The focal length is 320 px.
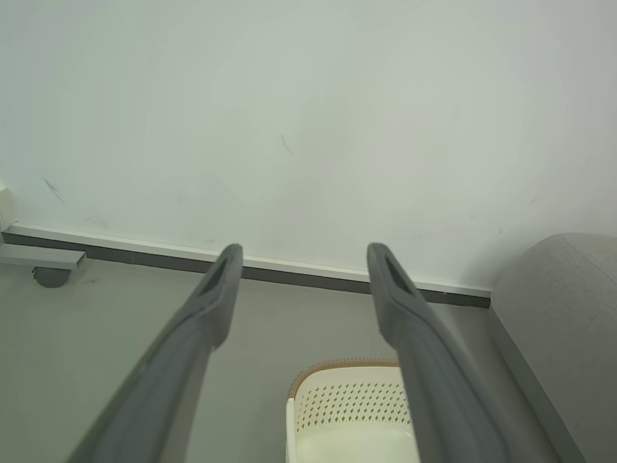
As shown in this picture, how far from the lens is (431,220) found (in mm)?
755

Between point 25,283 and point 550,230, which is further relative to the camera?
point 550,230

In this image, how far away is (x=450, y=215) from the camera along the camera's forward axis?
29.64 inches

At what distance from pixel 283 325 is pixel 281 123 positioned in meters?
0.437

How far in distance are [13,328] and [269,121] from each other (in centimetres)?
63.8

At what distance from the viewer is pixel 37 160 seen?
0.624 meters

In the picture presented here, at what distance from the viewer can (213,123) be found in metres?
0.615

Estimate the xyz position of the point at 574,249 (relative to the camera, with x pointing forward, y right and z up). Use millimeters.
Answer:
(613, 531, -35)

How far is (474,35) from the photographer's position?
567mm

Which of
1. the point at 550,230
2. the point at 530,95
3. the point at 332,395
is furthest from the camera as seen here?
the point at 550,230

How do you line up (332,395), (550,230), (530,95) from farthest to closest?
(550,230)
(530,95)
(332,395)

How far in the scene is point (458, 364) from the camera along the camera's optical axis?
6.8 cm

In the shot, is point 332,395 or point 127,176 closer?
point 332,395

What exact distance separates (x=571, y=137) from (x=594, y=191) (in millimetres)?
175

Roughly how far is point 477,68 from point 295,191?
0.424m

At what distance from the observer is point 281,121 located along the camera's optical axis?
623mm

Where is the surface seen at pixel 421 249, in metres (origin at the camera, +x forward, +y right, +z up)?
(0.796, 0.286, -0.045)

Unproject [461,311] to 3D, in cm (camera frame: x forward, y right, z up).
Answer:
(86.7, 42.9, -22.4)

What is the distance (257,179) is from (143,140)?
0.785ft

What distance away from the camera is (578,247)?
2.008ft

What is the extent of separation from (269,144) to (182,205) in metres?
0.242

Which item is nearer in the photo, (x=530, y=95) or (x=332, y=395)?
(x=332, y=395)

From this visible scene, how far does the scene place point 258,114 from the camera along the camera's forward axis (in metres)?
0.613
